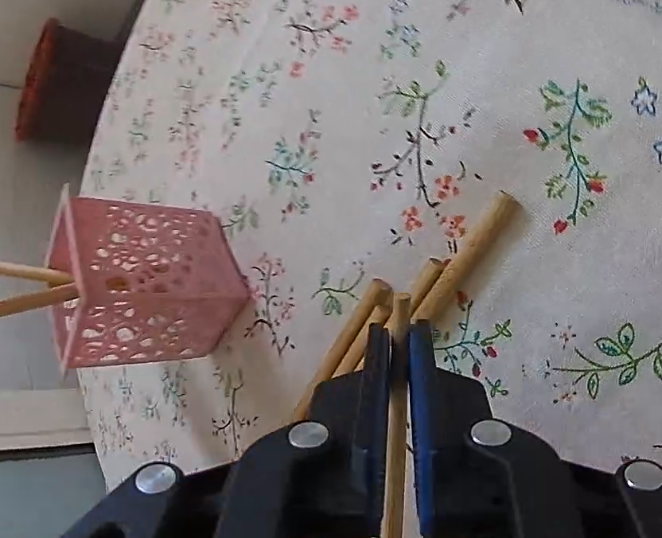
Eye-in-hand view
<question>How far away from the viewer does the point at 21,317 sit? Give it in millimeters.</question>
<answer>706 millimeters</answer>
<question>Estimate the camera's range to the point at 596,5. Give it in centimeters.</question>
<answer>14 centimeters</answer>
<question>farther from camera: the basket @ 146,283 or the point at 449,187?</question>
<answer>the basket @ 146,283</answer>
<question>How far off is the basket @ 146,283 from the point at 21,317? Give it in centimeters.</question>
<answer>64 centimeters</answer>
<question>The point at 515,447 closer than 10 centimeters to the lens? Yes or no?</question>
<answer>yes</answer>
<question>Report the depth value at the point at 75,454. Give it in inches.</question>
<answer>21 inches</answer>
